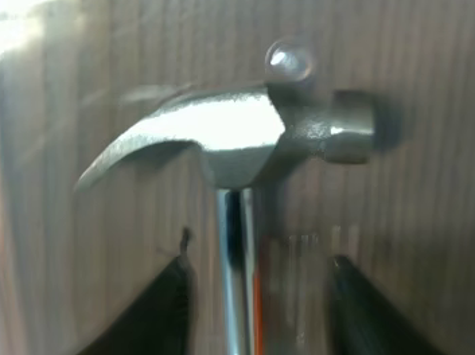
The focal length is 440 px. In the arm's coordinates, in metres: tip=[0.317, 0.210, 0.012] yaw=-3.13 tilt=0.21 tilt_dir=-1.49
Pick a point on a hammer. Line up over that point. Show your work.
Hammer: pixel (260, 125)
Where the gripper would land: (259, 247)
Error right in the picture ≈ -0.001 m
Error up in the picture ≈ 0.034 m
Picture right, in the arm's axes = (cos(yaw), sin(yaw)) = (cos(-3.13), sin(-3.13)) = (-1.000, -0.012)
Picture up, in the arm's axes = (-sin(yaw), cos(yaw)) = (0.012, -1.000)
Move = error right * picture right + error up * picture up = -0.001 * (-1.000, -0.012) + 0.034 * (0.012, -1.000) = (0.001, -0.034) m
Target = tip + move = (0.317, 0.210) + (0.001, -0.034) = (0.318, 0.176) m
Distance to move = sqrt(0.001^2 + (-0.034)^2) = 0.034 m
Lined up to begin with (within 0.02 m)? 0.034 >= 0.02, so no
